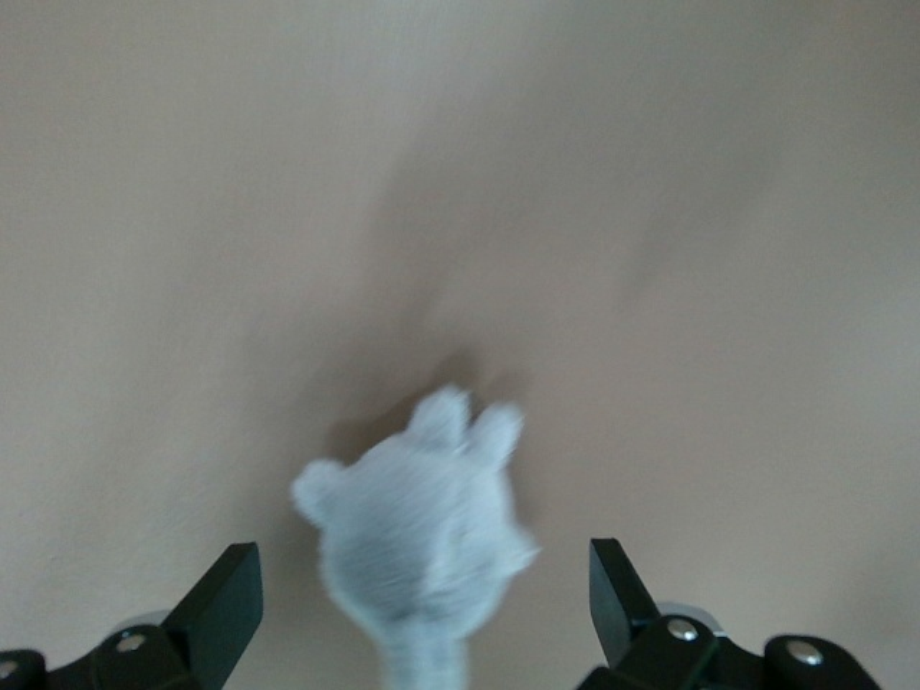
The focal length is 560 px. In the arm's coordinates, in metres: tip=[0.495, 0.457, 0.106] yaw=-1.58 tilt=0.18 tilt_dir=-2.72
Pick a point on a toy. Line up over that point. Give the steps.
Toy: at (423, 546)
Spot straight below the gripper: (423, 462)
Offset right in the picture ≈ -0.001 m
Offset up in the picture ≈ -0.023 m
Picture right, in the arm's axes = (cos(yaw), sin(yaw)) = (cos(-1.58), sin(-1.58)) = (-0.009, -1.000)
Picture up, in the arm's axes = (-sin(yaw), cos(yaw)) = (1.000, -0.009)
Move = offset right × picture right + offset up × picture up = -0.001 × (-0.009, -1.000) + (-0.023) × (1.000, -0.009) = (-0.023, 0.001) m
New position = tip + move = (0.495, 0.457) + (-0.023, 0.001) = (0.472, 0.458) m
Distance to move = √((-0.023)² + 0.001²) = 0.023 m
Lined up before moving (within 0.02 m)? 0.023 ≥ 0.02, so no
